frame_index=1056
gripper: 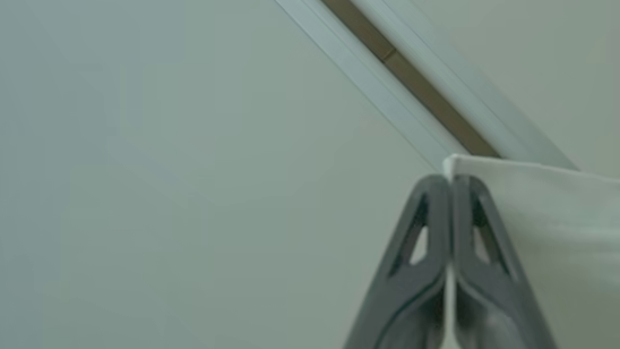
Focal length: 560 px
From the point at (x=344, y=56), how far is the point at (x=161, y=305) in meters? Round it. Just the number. 0.26
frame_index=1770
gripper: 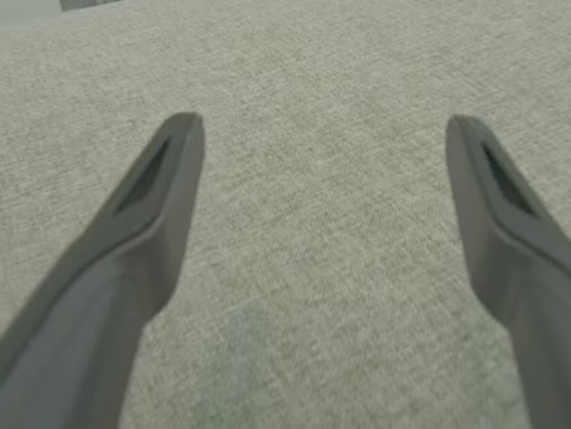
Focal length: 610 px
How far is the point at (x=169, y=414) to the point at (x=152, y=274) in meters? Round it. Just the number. 0.05
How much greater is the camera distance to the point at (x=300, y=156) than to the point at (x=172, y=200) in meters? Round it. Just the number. 0.09
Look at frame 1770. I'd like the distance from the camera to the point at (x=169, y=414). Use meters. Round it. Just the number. 0.12
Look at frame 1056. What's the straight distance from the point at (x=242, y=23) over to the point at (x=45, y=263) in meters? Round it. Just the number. 0.27
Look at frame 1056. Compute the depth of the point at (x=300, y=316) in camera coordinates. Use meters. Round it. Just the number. 0.45
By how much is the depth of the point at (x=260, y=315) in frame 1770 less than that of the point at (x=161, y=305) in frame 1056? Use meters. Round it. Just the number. 0.34
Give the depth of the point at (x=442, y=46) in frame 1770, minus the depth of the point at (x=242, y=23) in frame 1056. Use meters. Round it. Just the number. -0.31
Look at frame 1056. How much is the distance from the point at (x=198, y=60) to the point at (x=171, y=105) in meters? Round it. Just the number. 0.05
